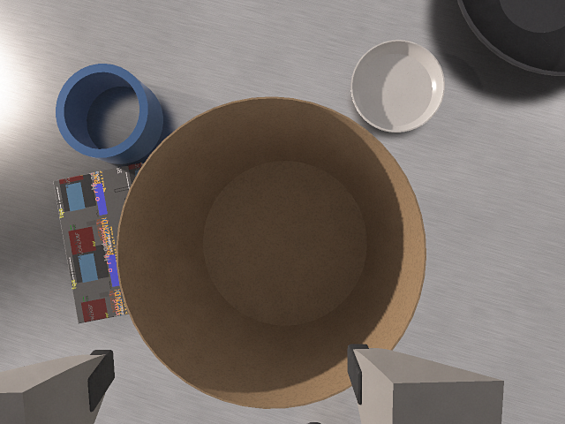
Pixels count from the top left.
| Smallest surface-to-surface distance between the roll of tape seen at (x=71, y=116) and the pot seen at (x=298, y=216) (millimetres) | 79 |
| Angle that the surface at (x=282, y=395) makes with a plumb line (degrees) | 2 |
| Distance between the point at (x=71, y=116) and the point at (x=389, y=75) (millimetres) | 328 |
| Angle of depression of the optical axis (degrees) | 86 |
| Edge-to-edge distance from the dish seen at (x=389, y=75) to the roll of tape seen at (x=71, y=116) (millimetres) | 200 |
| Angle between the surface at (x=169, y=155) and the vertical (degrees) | 3 |
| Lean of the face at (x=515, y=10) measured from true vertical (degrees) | 90 |
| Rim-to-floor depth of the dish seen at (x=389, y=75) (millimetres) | 14 |
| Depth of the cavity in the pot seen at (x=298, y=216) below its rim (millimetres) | 179 |
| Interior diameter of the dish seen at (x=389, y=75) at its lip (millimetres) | 91 |
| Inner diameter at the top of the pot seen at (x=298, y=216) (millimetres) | 206 |
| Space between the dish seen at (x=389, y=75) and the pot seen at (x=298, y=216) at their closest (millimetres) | 60 |
